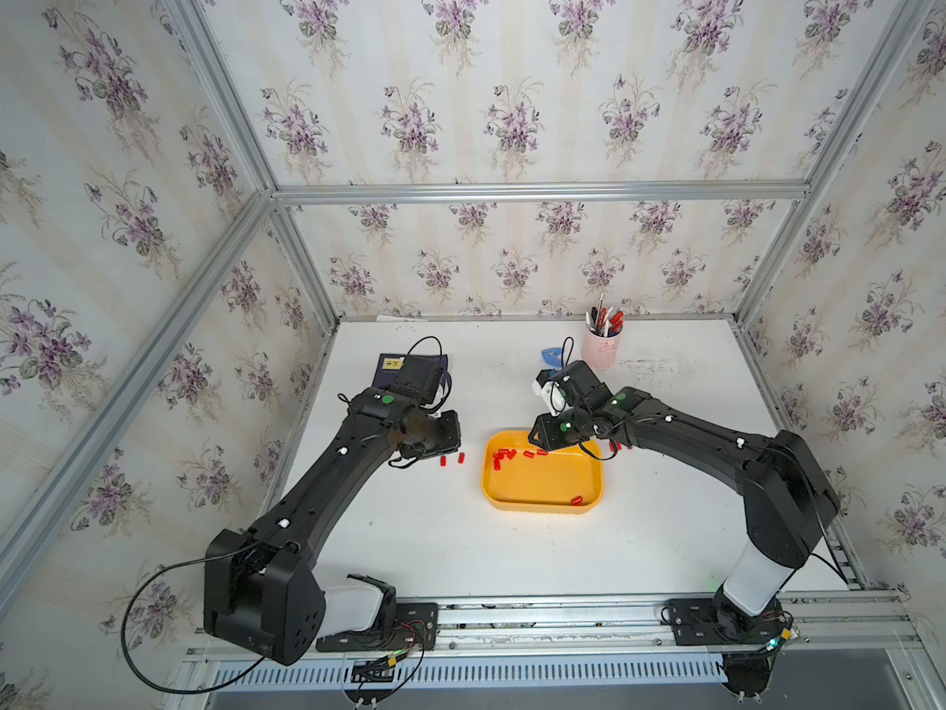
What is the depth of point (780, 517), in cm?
45.3
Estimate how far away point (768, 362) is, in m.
1.179
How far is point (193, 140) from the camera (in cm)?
75.2
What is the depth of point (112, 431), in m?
0.561
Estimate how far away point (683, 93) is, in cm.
84.8
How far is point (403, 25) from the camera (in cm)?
75.6
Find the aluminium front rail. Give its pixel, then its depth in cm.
(872, 643), 73.3 cm
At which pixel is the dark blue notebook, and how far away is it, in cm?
(388, 364), 109.6 cm
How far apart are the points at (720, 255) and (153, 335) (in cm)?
120.2
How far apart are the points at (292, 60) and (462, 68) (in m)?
0.306
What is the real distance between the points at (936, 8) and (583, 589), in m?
1.144
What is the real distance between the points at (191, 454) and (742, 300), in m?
1.337
